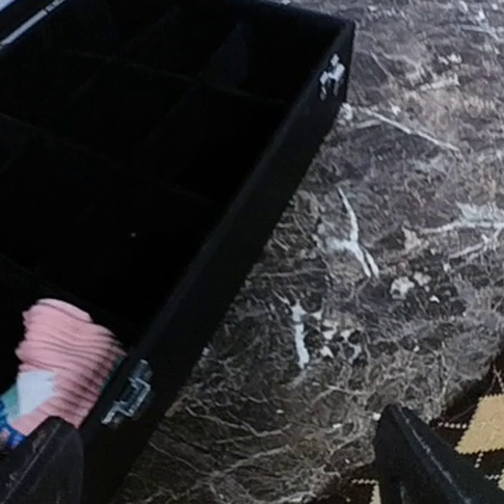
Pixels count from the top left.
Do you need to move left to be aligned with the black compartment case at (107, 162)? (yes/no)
Yes.
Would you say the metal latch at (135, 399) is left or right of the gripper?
Left.
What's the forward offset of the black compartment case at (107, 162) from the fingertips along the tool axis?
8.1 in.
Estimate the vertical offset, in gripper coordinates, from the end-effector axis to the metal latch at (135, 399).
Down 2.6 in.
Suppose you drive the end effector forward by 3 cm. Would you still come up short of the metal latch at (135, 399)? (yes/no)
Yes.
